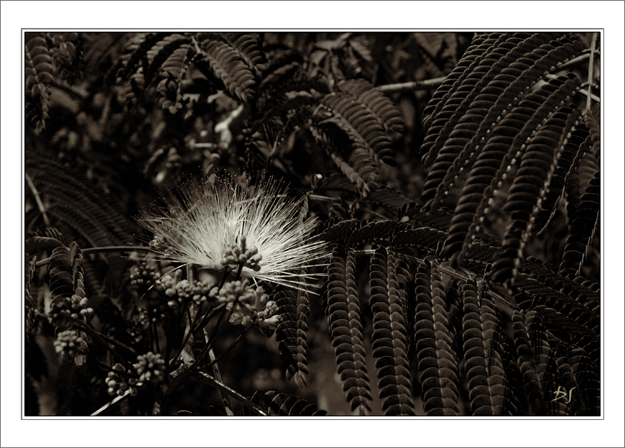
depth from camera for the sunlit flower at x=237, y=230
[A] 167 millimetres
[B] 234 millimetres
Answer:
[A] 167 millimetres
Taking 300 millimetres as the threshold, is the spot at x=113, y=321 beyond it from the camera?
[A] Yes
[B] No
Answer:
[B] No
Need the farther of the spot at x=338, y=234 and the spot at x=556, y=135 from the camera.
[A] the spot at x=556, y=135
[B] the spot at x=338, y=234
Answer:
[B] the spot at x=338, y=234
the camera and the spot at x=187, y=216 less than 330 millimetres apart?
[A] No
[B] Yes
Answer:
[B] Yes
